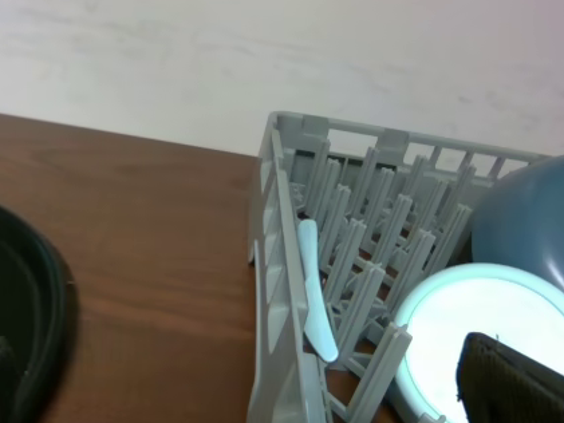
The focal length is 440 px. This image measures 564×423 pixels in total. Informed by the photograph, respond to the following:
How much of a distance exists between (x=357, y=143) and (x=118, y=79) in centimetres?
31.9

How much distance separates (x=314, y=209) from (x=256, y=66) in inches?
8.44

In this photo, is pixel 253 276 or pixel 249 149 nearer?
pixel 253 276

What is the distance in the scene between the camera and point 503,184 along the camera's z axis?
0.364 m

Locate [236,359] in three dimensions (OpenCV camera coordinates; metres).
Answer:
(-0.033, 0.105, 0.306)

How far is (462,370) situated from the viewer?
9.3 cm

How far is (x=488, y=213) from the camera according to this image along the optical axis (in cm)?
35.0

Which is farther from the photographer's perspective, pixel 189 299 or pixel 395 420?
pixel 189 299

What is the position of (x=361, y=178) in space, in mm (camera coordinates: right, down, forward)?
(84, -36, 483)

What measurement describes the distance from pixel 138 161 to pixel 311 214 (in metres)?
0.229

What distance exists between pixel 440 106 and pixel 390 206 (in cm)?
19.6

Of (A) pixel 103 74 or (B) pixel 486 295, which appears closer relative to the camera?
(B) pixel 486 295

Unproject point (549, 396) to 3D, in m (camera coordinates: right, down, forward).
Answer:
(0.042, 0.030, 0.073)

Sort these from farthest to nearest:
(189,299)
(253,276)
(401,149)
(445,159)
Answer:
(445,159) > (401,149) > (253,276) > (189,299)

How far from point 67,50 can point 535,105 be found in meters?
0.617

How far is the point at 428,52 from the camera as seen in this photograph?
0.568 meters

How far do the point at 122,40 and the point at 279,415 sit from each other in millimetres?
497

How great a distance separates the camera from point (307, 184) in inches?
18.99

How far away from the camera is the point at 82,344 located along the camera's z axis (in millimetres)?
285

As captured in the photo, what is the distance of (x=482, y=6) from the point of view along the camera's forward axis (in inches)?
21.53

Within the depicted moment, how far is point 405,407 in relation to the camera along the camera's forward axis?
242 millimetres

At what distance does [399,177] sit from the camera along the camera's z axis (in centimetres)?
48.9

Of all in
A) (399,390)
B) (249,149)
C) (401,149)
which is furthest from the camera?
(249,149)
